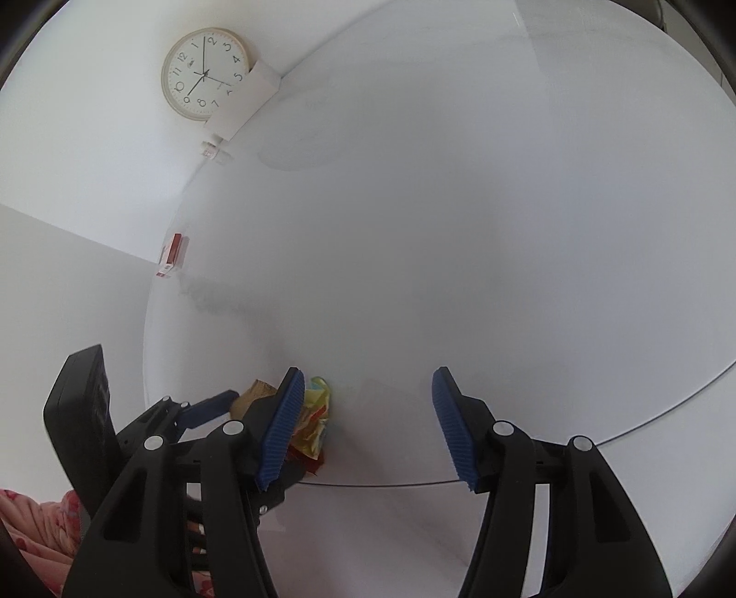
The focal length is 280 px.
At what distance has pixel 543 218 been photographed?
14.1 cm

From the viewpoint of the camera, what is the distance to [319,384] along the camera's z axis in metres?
0.205

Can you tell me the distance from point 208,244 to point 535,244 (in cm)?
47.4

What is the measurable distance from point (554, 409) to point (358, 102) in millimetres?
353

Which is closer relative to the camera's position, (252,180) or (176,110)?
(252,180)

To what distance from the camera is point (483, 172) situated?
0.170 meters

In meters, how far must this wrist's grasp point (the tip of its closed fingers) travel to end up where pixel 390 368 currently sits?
0.052

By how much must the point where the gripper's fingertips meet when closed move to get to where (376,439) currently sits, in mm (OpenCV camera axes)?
(5, 54, 43)

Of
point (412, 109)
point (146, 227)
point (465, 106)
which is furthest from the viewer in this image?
point (146, 227)

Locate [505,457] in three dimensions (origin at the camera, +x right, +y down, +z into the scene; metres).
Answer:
(0.037, 0.041, 0.061)

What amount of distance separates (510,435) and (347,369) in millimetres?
140

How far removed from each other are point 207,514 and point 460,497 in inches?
5.53

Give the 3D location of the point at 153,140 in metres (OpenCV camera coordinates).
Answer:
(-0.619, -0.469, 0.541)

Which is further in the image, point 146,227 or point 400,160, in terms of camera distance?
point 146,227

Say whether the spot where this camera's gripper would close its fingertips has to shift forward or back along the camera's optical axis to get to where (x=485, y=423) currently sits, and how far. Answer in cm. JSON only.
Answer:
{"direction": "back", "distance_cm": 5.0}

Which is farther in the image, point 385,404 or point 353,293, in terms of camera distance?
point 353,293

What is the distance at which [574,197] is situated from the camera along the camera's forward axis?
0.425ft

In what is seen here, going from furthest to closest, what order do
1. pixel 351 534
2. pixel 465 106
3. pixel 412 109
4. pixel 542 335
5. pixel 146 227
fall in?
pixel 146 227 > pixel 412 109 > pixel 465 106 > pixel 351 534 > pixel 542 335

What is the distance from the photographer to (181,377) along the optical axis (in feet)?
1.267

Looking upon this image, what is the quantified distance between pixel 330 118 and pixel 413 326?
288mm

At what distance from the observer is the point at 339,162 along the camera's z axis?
26.3 cm

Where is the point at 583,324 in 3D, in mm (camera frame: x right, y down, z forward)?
(113, 12, 117)

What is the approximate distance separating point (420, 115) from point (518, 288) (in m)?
0.183

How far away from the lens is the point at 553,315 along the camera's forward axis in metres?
0.128

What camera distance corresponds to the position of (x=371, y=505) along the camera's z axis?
0.523 feet

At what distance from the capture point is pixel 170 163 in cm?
63.7

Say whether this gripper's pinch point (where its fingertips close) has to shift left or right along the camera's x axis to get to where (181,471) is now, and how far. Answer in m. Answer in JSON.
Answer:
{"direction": "left", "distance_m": 0.059}
